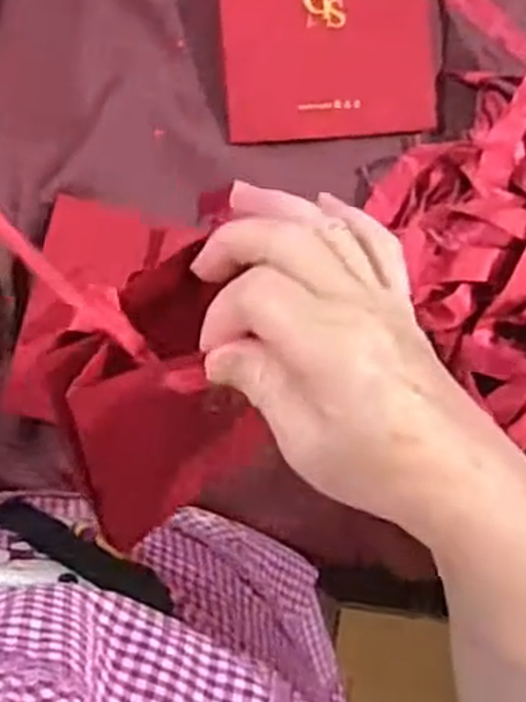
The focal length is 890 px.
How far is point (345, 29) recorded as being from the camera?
59.6 cm

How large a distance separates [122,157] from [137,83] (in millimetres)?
52

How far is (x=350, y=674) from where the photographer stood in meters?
0.95

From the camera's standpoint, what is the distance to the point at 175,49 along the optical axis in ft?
1.91

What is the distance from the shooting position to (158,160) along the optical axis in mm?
569

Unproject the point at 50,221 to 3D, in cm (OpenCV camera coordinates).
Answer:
(-13.3, -8.2, 54.2)

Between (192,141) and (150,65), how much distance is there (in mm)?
58

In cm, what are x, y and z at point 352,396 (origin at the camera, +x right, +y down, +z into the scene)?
(3.0, 1.6, 31.6)

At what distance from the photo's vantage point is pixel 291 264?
0.34 metres

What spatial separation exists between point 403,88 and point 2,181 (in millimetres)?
273

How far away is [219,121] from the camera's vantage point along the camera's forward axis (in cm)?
59.1

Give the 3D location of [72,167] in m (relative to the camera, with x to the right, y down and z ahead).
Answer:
(-0.123, -0.119, 0.558)

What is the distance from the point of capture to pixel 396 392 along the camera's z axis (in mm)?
317

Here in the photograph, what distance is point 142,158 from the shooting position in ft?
1.86

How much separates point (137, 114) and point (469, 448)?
347 mm

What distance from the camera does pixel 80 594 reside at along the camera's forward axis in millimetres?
301

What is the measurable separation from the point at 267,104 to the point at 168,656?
398mm

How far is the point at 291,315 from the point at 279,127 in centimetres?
30.5
